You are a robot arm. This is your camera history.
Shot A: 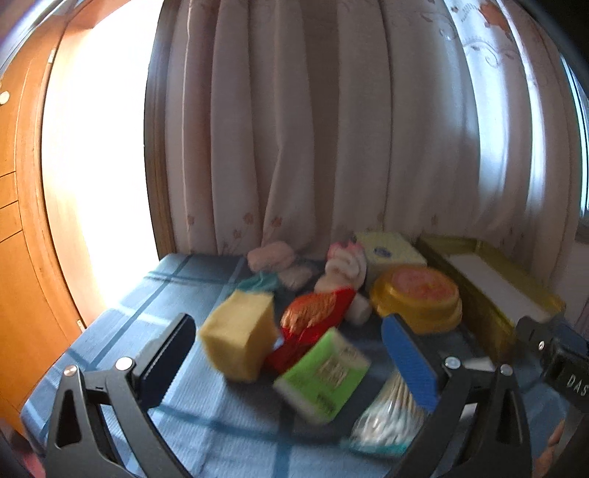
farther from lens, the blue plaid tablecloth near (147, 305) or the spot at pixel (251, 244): the spot at pixel (251, 244)
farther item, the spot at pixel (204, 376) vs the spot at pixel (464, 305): the spot at pixel (464, 305)
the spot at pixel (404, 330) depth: 84 millimeters
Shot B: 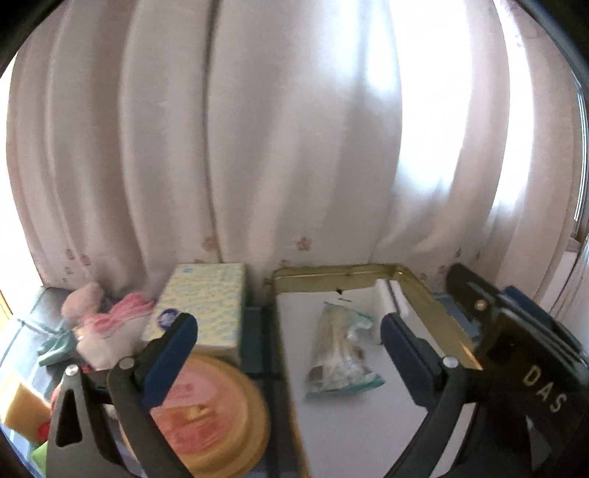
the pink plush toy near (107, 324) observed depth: 143 millimeters
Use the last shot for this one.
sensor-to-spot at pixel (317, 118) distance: 178 millimeters
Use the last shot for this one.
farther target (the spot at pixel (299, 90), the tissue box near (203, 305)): the tissue box near (203, 305)
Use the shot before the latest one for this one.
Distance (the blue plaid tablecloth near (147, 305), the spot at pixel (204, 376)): 152 millimeters
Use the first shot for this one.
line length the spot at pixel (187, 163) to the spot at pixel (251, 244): 180 millimeters
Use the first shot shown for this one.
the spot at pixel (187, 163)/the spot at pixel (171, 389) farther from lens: the spot at pixel (187, 163)
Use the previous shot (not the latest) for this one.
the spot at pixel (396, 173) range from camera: 340 millimeters
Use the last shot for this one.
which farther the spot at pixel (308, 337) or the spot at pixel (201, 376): the spot at pixel (308, 337)
